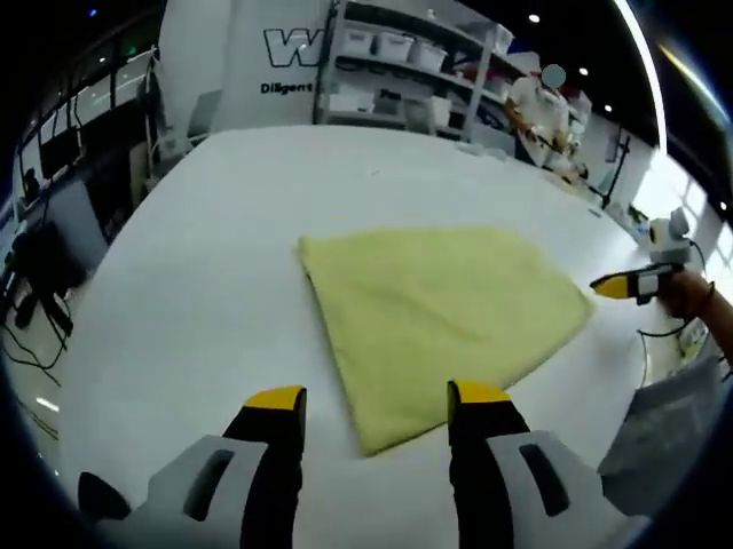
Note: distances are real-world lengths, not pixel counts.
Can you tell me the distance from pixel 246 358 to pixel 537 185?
111.8 cm

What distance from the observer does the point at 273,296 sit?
0.205 metres

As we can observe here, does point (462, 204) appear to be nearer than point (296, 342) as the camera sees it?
No

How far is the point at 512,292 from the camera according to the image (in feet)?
0.859

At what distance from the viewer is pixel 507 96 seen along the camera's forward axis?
47.26 inches

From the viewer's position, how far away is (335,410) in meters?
0.145

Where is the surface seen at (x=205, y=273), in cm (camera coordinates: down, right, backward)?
(0.0, -17.1, -20.8)

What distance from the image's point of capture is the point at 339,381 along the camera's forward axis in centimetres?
16.1

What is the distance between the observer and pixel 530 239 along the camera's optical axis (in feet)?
1.267

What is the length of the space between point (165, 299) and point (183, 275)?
0.036 m

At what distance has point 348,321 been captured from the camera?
19.7 cm

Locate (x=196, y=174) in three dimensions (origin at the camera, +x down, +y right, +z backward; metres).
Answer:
(-0.215, -0.378, -0.391)

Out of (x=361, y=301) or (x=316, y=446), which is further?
(x=361, y=301)

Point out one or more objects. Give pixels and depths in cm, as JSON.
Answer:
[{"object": "white table", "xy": [173, 285], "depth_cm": 18.8}, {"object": "yellow cloth", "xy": [441, 313], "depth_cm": 22.0}]

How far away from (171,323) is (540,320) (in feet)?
1.259

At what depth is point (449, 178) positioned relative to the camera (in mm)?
533

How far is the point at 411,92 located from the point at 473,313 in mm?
2983

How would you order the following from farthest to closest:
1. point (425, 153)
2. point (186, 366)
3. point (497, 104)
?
point (497, 104) > point (425, 153) > point (186, 366)
